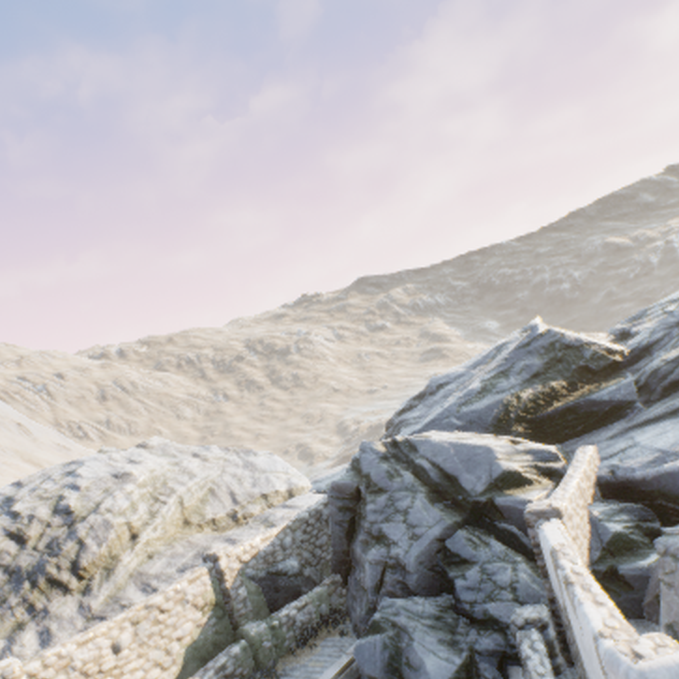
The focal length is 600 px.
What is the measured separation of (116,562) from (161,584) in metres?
2.56

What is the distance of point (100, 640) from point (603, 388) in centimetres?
1667

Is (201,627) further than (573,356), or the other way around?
(573,356)

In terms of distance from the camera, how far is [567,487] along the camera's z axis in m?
13.6

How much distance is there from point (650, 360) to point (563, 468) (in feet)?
25.5

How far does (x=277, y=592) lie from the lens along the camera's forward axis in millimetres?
16827

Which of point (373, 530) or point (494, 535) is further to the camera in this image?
point (373, 530)

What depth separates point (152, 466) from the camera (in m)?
24.4

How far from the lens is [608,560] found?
43.4 ft

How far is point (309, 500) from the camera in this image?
22286 mm

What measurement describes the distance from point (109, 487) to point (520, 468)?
619 inches

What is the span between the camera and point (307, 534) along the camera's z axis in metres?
18.8

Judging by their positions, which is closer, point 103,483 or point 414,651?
point 414,651

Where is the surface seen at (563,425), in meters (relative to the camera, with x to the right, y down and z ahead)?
(7.34, 3.01, 19.77)

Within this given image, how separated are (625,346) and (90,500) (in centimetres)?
2122

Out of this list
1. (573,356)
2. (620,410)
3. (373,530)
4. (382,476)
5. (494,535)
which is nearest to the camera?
(494,535)

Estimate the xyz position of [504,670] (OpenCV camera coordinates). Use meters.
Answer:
(3.46, 7.06, 12.00)

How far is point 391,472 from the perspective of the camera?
55.0 ft

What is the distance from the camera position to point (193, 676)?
44.0ft

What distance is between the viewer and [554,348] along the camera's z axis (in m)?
21.7

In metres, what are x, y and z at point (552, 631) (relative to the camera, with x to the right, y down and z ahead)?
(4.26, 5.93, 11.54)

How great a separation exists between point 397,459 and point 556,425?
6049 mm

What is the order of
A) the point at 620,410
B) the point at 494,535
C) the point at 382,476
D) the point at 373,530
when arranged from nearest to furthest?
the point at 494,535, the point at 373,530, the point at 382,476, the point at 620,410
